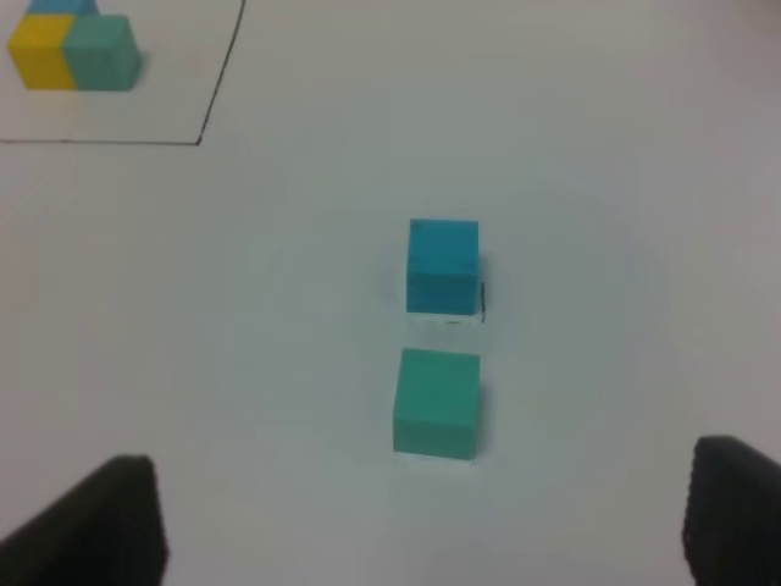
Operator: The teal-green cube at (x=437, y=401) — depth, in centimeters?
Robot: About 36.7 centimeters
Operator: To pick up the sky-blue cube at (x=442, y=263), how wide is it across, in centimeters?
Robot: About 4.0 centimeters
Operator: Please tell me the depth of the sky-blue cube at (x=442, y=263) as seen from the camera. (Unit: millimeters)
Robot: About 416 millimeters
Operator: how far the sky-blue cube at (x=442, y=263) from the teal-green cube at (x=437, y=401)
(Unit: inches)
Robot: About 3.4 inches
